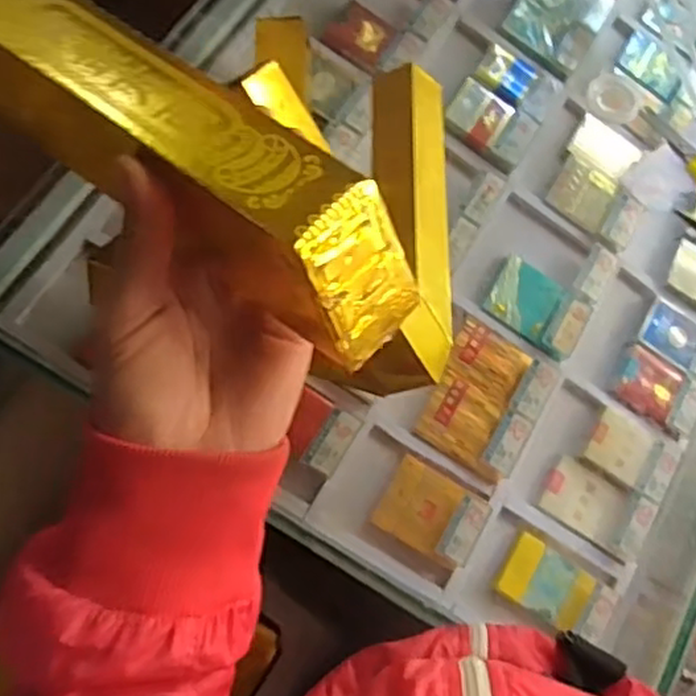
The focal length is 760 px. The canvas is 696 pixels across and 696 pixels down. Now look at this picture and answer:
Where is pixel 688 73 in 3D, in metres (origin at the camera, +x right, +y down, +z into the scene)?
(0.371, -0.299, 0.768)

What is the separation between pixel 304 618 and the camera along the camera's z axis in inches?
36.53

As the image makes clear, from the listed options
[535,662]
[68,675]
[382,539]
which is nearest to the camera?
[68,675]

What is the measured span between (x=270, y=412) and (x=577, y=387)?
476 millimetres

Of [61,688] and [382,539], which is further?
[382,539]

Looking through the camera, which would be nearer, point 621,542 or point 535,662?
point 535,662

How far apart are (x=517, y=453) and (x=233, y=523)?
1.447 ft

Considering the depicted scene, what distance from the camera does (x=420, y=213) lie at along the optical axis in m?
0.546

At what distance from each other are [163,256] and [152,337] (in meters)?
0.028

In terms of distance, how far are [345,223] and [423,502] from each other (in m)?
0.454

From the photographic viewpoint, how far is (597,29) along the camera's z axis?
776 millimetres

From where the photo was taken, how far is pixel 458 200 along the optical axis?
70.4 centimetres

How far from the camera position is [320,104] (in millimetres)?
706

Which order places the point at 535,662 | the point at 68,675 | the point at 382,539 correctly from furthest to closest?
the point at 382,539, the point at 535,662, the point at 68,675

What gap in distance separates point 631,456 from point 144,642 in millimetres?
541

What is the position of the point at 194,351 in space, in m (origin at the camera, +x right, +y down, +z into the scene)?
(-0.057, 0.001, 0.296)

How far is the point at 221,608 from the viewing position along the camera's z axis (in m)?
0.293

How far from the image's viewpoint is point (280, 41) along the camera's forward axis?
2.079ft

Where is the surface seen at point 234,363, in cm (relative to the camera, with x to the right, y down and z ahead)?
(-4.3, 0.5, 29.9)

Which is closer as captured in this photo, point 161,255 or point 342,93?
point 161,255

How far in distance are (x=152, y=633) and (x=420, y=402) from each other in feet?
1.410

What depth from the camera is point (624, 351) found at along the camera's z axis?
0.726 metres

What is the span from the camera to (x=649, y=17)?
2.517 ft
